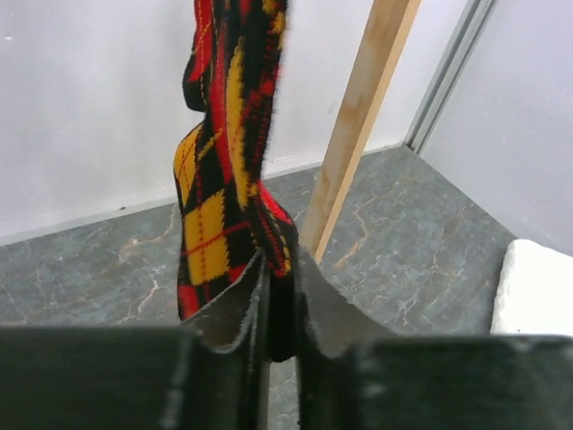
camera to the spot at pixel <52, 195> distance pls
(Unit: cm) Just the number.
43.0

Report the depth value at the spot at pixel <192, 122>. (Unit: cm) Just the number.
46.9

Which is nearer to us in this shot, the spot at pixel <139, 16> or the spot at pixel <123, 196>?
spot at pixel <139, 16>

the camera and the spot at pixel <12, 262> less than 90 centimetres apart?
Yes

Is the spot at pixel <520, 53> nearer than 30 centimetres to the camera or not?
No

